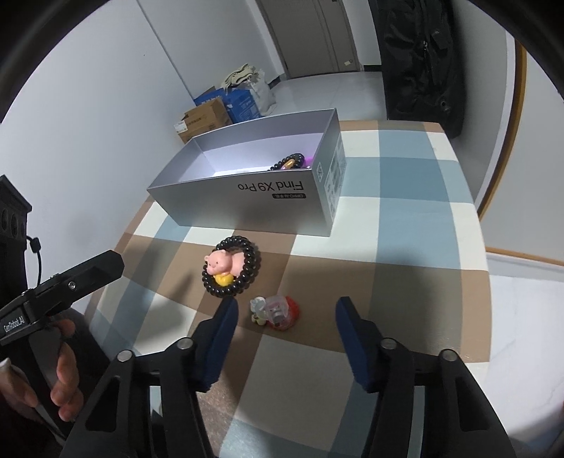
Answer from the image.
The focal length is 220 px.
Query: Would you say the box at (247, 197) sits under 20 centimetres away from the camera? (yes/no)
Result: yes
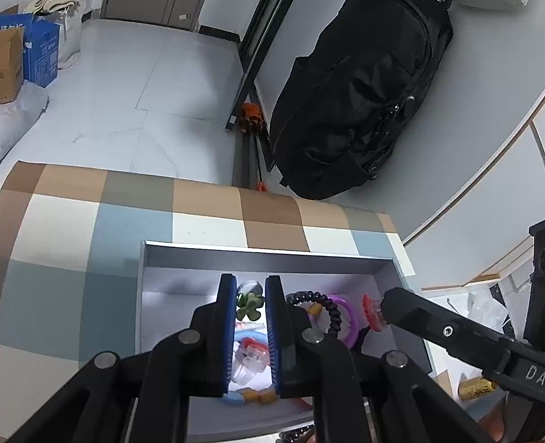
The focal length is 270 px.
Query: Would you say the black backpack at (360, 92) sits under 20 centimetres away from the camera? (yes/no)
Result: no
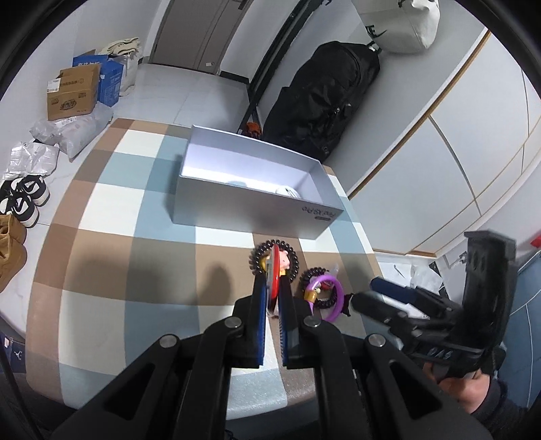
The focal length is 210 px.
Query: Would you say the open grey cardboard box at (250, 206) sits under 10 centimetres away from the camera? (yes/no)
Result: no
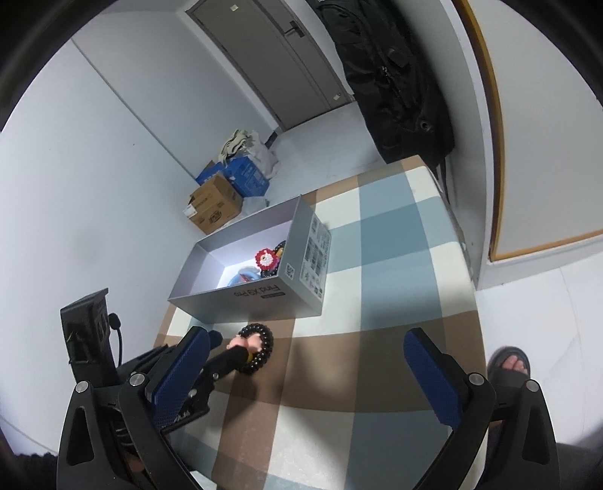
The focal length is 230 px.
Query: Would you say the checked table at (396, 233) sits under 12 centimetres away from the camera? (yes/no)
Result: no
